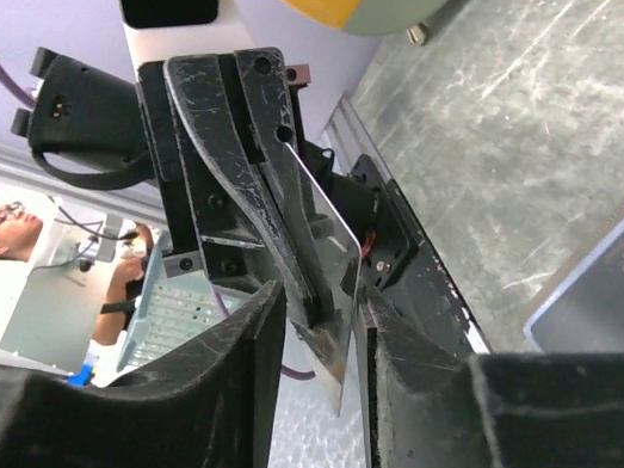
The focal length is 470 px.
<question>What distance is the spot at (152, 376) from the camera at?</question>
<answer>7.9cm</answer>
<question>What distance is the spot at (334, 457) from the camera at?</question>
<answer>43.3cm</answer>
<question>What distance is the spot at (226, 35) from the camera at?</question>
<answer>21.8cm</answer>
